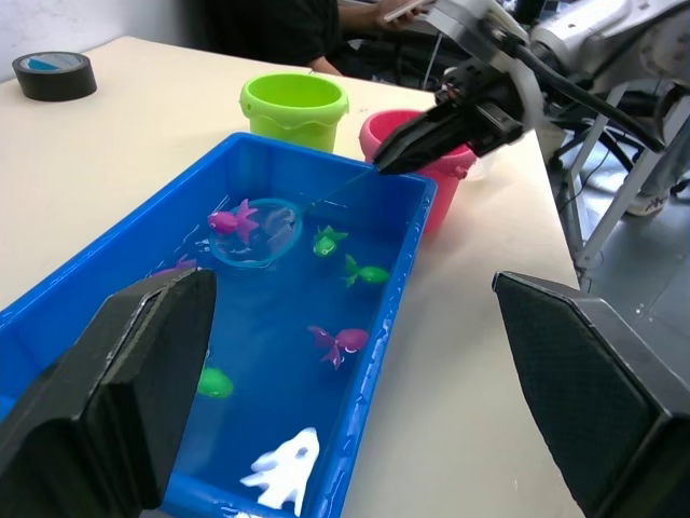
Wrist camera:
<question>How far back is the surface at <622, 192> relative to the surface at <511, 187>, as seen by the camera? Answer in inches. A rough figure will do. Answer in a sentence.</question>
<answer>Measured from the camera, the surface at <622, 192> sits behind the surface at <511, 187> by 29 inches.</answer>
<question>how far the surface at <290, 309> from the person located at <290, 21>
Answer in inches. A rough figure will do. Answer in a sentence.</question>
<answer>As the crow flies, the surface at <290, 309> to the person located at <290, 21> is 32 inches.</answer>
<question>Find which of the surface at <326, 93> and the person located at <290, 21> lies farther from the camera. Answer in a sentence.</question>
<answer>Between the surface at <326, 93> and the person located at <290, 21>, the more distant from the lens is the person located at <290, 21>.</answer>
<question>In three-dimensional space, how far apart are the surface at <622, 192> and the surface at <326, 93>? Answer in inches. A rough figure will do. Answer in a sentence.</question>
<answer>The surface at <622, 192> and the surface at <326, 93> sit about 44 inches from each other.</answer>
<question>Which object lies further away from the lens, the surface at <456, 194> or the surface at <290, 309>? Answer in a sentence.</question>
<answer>Out of the surface at <456, 194> and the surface at <290, 309>, the one further from the camera is the surface at <456, 194>.</answer>
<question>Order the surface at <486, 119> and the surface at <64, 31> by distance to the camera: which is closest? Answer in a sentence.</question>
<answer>In the comparison between the surface at <486, 119> and the surface at <64, 31>, the closer to the camera is the surface at <486, 119>.</answer>
